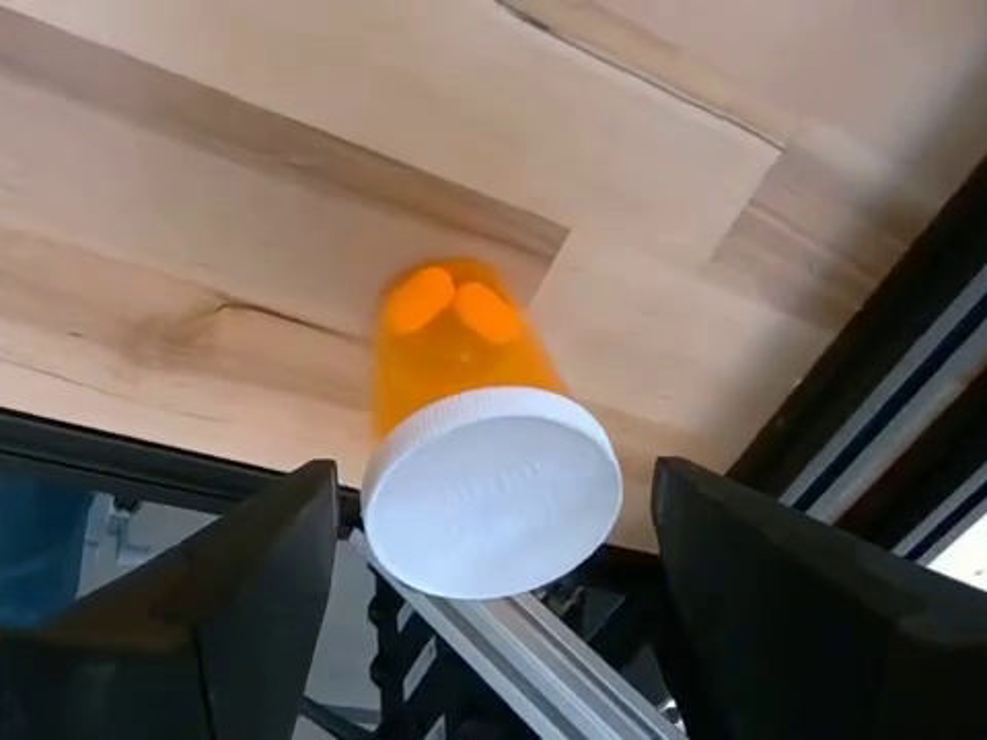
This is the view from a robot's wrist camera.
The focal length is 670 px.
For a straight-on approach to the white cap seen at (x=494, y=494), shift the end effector 0.1 inches to the left and 0.2 inches down.
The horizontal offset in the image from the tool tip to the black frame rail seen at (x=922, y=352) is 4.6 inches to the right.
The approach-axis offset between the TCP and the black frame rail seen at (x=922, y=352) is 2.9 inches.
